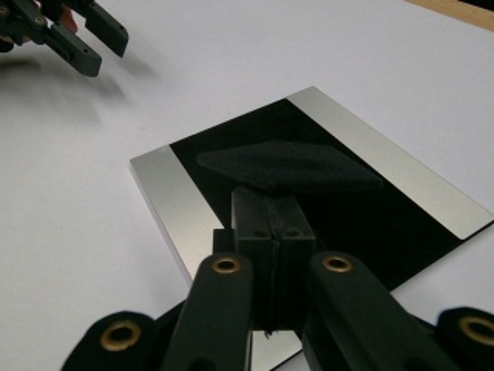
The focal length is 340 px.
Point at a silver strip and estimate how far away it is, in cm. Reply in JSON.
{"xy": [459, 214], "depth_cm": 19.1}
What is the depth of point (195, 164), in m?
0.227
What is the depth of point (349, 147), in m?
0.231
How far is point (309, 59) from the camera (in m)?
0.309
